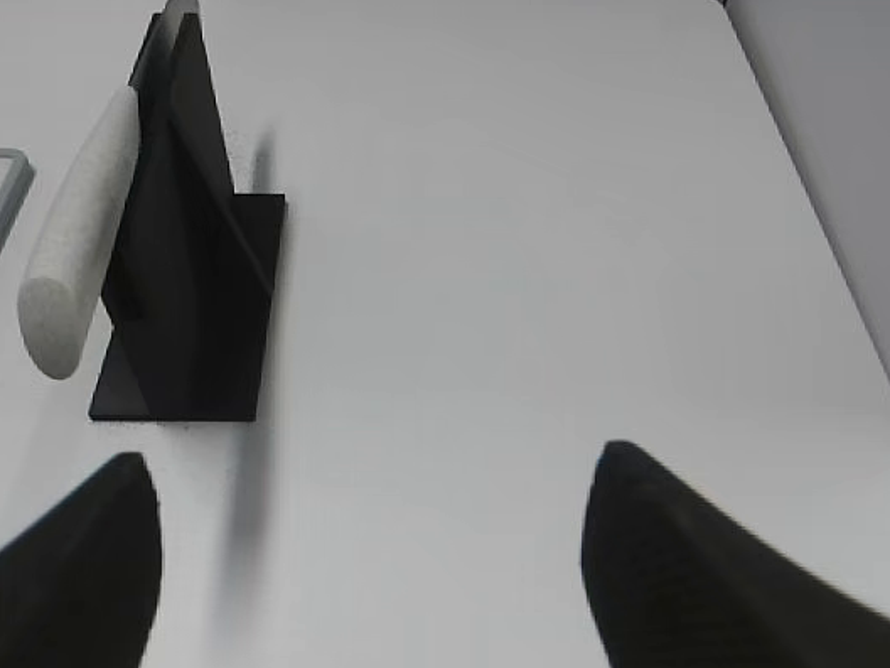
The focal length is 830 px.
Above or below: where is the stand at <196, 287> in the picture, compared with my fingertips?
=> above
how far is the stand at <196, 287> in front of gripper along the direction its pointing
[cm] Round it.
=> 28 cm
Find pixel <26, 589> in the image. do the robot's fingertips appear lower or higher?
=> higher
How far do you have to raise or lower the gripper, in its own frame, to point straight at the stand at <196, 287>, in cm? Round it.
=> down: 7 cm
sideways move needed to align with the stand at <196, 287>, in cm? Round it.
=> left: 8 cm
